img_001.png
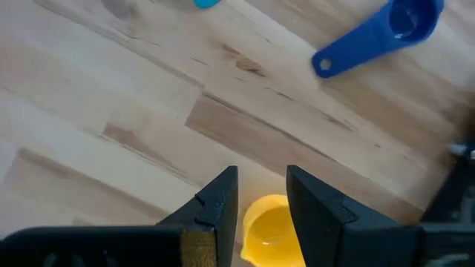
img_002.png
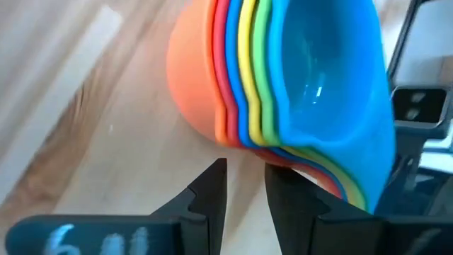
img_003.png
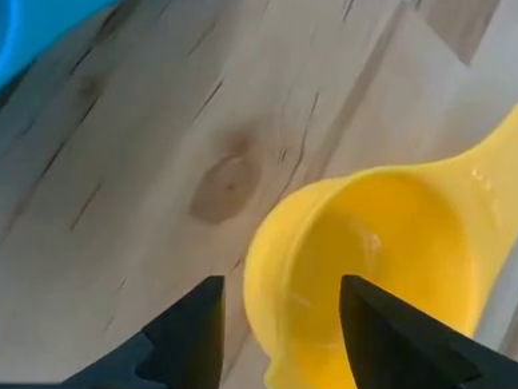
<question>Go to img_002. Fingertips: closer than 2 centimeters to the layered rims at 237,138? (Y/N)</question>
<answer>N</answer>
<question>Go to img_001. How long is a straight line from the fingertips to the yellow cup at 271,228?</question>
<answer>~18.0 centimeters</answer>
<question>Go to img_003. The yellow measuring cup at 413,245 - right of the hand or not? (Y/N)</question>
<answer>Y</answer>
